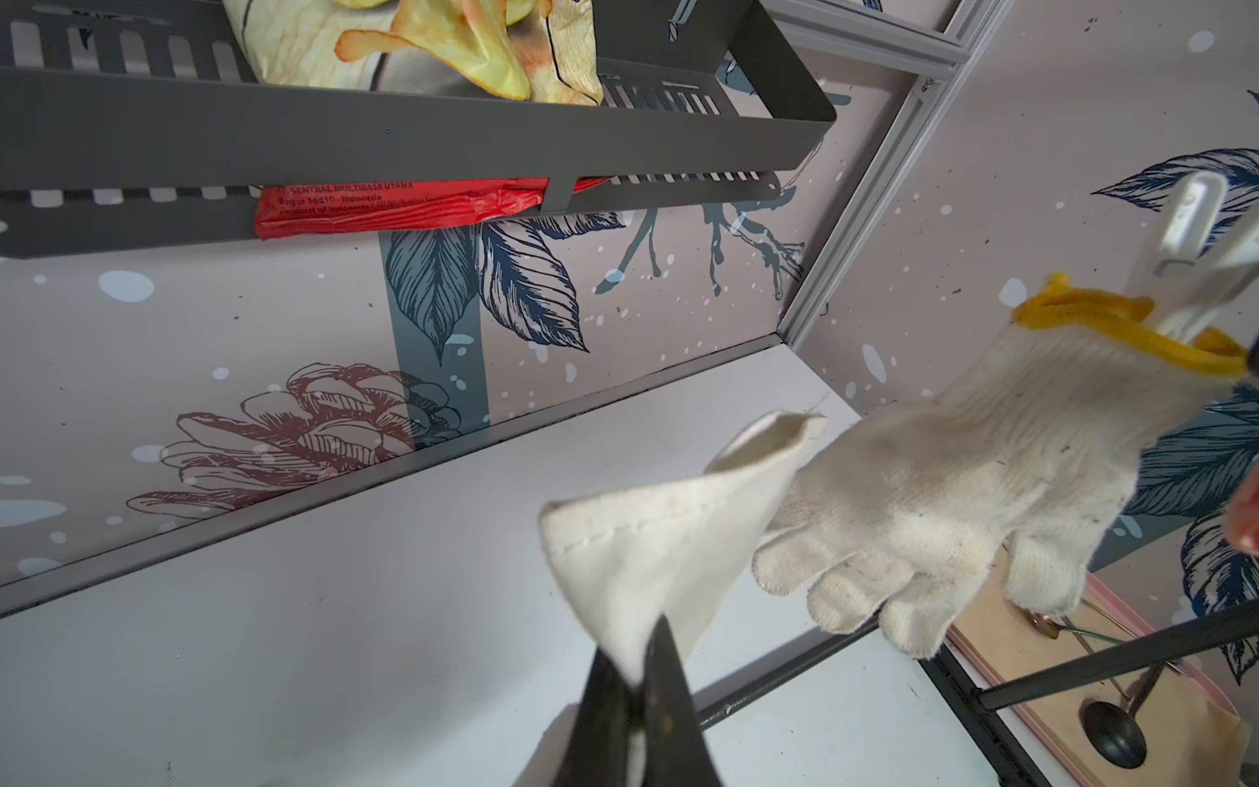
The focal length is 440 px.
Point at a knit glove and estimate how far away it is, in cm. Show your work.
Pixel: (1012, 457)
Edges: (879, 619), (1114, 295)
Size in the image = √((1114 - 879)² + (619 - 295)²) = 400 px
Actual size ≈ 14.1 cm
Distance = focal length × actual size / size in the image = 440 × 14.1 / 400 = 15.5 cm
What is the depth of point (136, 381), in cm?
32.2
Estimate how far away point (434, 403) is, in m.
0.49
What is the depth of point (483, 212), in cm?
21.0
